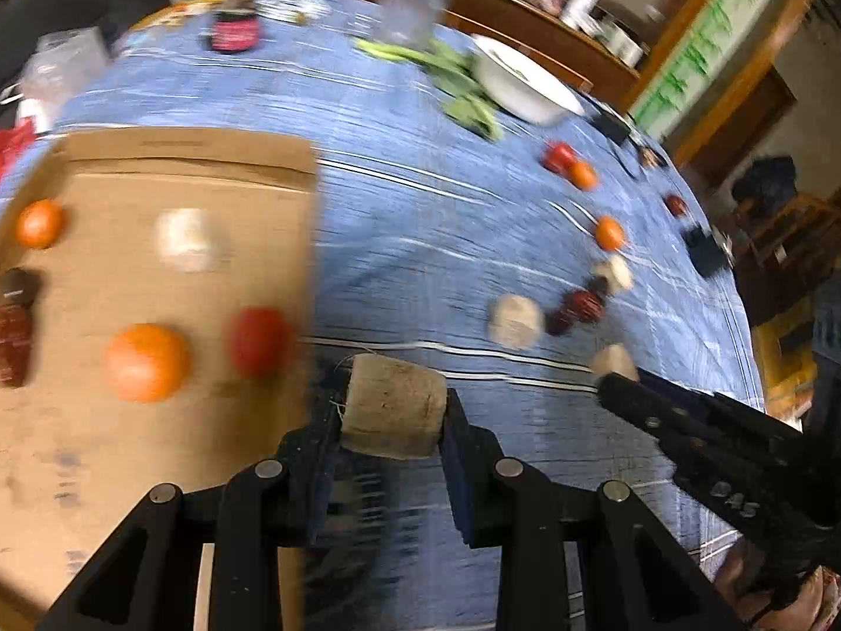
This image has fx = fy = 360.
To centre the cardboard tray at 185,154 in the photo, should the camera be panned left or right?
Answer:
Left.
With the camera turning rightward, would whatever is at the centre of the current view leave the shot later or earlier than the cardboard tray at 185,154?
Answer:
Later.
